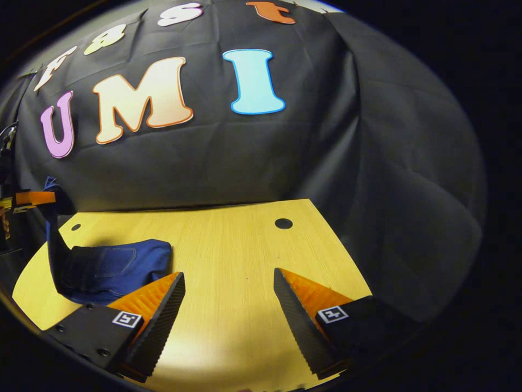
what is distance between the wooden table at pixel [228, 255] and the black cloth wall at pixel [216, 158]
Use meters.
approx 0.377 meters
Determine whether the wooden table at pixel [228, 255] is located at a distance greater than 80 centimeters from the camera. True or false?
false
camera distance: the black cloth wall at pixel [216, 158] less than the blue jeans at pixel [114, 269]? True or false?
false
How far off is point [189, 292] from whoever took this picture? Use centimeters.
31.7 centimeters from the camera.
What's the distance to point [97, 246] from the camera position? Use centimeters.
It's roughly 39.7 centimeters from the lens.
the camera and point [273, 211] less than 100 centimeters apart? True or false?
true
